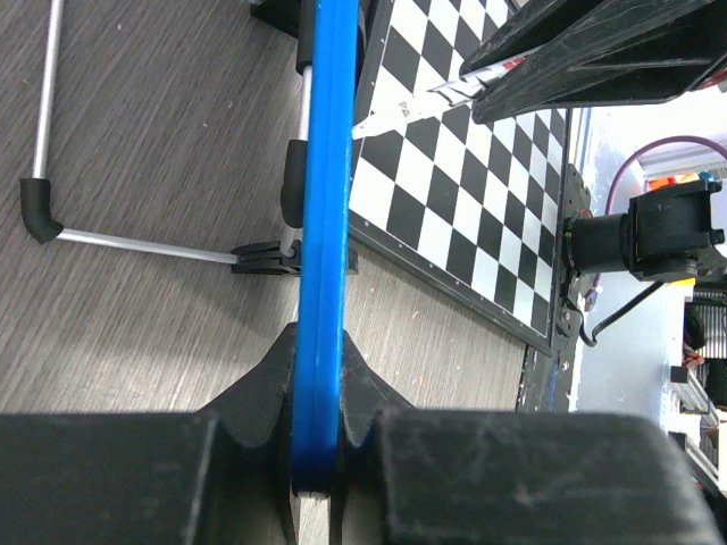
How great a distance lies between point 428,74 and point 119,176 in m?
0.25

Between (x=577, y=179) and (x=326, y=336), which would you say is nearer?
(x=326, y=336)

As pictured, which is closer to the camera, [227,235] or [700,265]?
[227,235]

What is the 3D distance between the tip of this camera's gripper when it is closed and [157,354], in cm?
10.9

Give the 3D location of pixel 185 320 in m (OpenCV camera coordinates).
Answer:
(-0.087, 0.024, 0.232)

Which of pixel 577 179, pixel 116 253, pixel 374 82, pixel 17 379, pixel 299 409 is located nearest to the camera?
pixel 299 409

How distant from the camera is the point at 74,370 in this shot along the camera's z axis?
19.3cm

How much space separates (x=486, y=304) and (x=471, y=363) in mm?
55

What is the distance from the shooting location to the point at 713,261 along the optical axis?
46.6cm

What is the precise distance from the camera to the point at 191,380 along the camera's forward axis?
232 mm

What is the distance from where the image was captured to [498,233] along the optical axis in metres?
0.43

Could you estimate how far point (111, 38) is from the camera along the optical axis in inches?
8.42

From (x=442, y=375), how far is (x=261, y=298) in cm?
18.4

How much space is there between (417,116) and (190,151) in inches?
4.63

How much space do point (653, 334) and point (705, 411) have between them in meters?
0.26

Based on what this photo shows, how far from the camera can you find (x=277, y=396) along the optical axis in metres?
0.09

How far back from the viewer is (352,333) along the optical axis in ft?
1.05

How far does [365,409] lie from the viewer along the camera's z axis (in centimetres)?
8.2

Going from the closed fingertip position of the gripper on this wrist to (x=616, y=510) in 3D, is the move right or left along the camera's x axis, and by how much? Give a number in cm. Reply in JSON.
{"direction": "right", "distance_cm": 3.1}

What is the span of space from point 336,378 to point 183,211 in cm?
18.8

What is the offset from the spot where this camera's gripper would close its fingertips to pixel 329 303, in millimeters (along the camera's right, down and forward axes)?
(11, -14, -75)

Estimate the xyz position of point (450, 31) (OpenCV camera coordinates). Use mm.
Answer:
(68, -193, 400)

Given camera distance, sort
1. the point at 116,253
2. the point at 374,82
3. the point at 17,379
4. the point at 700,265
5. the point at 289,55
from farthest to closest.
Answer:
the point at 700,265 > the point at 374,82 > the point at 289,55 > the point at 116,253 > the point at 17,379

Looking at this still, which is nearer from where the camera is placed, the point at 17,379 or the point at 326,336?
the point at 326,336

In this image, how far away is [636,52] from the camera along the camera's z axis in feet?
0.58

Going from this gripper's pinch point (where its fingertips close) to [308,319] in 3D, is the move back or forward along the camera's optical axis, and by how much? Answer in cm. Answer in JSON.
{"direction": "back", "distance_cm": 7.6}

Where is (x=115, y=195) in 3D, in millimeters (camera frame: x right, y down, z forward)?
(-111, -34, 210)
